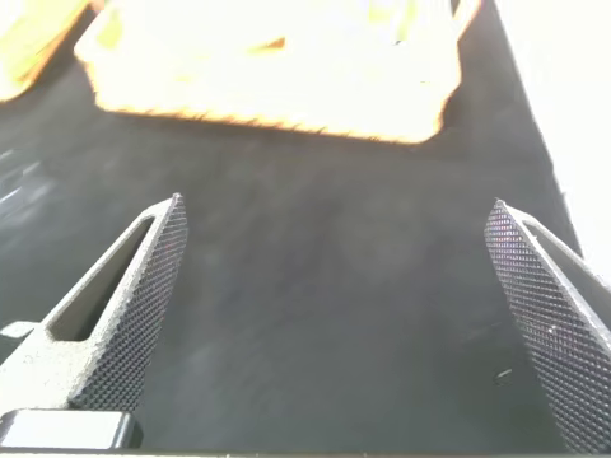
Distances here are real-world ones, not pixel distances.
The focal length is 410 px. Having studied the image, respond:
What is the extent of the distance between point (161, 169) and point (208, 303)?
16.6cm

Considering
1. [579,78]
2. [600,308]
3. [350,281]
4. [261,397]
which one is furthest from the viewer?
[579,78]

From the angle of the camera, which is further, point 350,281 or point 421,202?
point 421,202

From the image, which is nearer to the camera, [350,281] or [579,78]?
[350,281]

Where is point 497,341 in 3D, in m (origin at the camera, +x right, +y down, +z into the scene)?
(0.157, 0.092, 0.336)

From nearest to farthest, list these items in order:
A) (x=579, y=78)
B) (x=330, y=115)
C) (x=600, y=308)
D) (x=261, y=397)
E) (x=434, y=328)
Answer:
(x=600, y=308) < (x=261, y=397) < (x=434, y=328) < (x=330, y=115) < (x=579, y=78)

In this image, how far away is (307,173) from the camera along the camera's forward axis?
1.434 feet

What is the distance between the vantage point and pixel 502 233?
0.13m

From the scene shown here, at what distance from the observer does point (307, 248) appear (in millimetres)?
383

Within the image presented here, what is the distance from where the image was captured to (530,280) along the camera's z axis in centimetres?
11.1

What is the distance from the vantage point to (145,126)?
1.544 ft

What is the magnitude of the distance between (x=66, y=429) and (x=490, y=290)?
0.36 meters

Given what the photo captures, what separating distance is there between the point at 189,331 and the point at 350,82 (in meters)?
0.29

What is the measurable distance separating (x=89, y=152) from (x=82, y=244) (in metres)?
0.12

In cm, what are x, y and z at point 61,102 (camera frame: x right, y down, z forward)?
(-28.9, -15.0, 48.7)

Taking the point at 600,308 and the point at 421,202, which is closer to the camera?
the point at 600,308

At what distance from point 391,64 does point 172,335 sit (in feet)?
1.24

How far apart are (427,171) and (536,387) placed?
0.756ft

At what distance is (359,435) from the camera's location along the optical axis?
11.54 inches

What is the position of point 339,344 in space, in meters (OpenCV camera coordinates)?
(0.027, 0.092, 0.331)

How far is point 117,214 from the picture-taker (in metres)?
0.40

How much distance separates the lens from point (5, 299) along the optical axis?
1.122 feet

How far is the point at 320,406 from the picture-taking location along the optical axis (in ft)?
1.00
